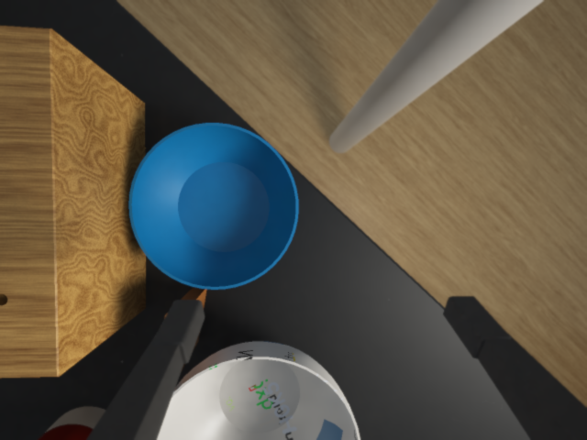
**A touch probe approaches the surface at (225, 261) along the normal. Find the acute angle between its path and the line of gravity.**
51 degrees

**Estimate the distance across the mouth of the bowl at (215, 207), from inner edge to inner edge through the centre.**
9.3 centimetres

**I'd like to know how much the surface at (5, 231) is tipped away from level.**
0 degrees

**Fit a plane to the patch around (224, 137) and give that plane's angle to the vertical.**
30 degrees

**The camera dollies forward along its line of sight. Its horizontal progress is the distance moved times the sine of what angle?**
5 degrees

